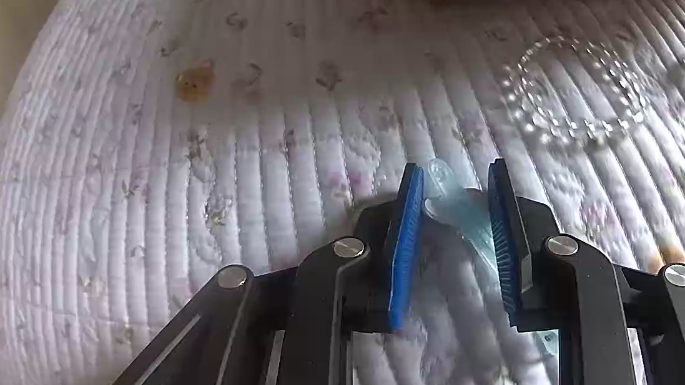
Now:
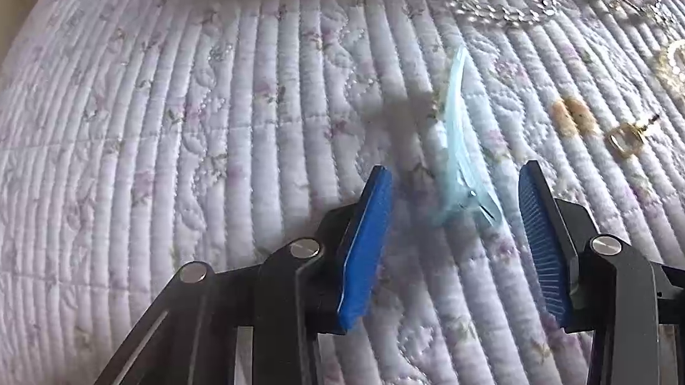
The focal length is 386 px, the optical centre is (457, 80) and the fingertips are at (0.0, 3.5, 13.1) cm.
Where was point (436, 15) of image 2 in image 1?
[499, 139]
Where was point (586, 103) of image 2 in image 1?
[684, 248]
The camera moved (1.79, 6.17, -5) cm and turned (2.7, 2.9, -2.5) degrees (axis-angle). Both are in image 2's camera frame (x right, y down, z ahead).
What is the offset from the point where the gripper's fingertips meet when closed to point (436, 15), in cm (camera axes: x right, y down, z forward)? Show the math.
Same point in image 1: (499, 139)
Lens distortion: small
Without the rotation = (499, 139) rotated by (-2.7, -2.9, 2.5) degrees = (477, 159)
Disparity in y = 159 − 15 = 144 px
Pixels from centre = 159 − 80 = 79 px
Depth = (focal length × move down − pixels from centre × move ahead) / disparity = (386 × 6.17 − 79 × (-5)) / 144 = (2381.62 − (-395)) / 144 = 2776.62 / 144 = 19.3 cm
Right of the camera = (x − centre x) × depth / focal length = (436 − 457) × 19.3 / 386 = -1.1 cm
Down from the camera = (y − centre y) × depth / focal length = (15 − 80) × 19.3 / 386 = -3.2 cm
From the fingertips = (right, down, depth) − fingertips = (-1.1, -3.2, 19.3) − (0.0, 3.5, 13.1) = (-1.1, -6.7, 6.2) cm
Between the fingers? no
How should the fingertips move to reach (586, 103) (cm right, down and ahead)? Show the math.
Same point in image 1: (684, 248)
Lens distortion: too large to triangulate
Depth by eye ≈ 16.8 cm
Right of the camera ≈ 5.9 cm
Down from the camera ≈ 1.1 cm
From the fingertips = (right, down, depth) − fingertips = (5.9, 1.1, 16.8) − (0.0, 3.5, 13.1) = (5.9, -2.4, 3.7) cm
Between the fingers? no
